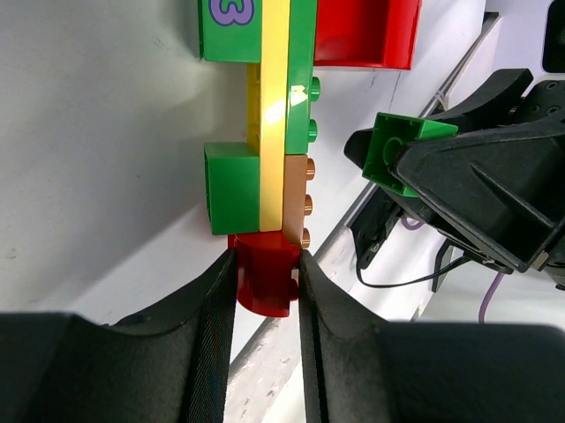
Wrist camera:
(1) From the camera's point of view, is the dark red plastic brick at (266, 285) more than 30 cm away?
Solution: No.
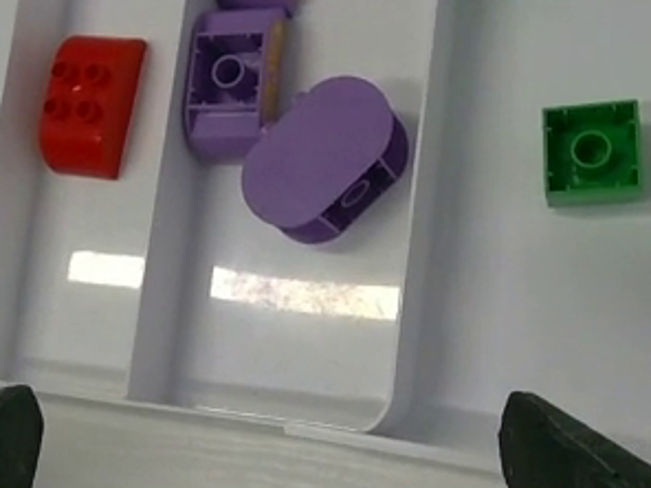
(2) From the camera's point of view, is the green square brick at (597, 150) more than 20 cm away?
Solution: Yes.
